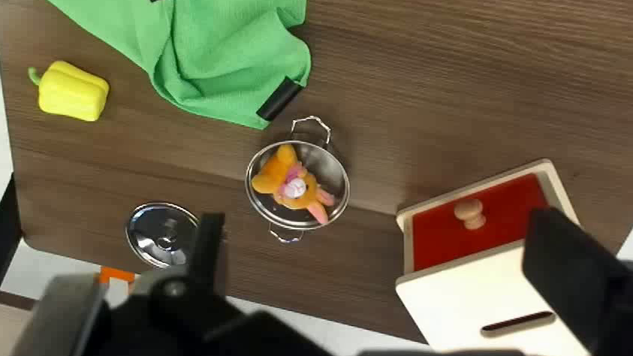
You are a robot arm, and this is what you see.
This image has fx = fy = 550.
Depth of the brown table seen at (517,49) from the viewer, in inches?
The camera is 18.1 inches from the brown table seen at (517,49).
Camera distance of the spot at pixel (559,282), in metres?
Around 0.148 metres.
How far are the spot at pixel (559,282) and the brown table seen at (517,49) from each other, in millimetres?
It comes to 355 millimetres.
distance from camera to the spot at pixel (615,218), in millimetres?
The depth is 527 millimetres.
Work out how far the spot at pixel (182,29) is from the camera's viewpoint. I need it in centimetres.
Depth: 49.0 centimetres.
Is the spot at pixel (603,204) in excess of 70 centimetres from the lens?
No.
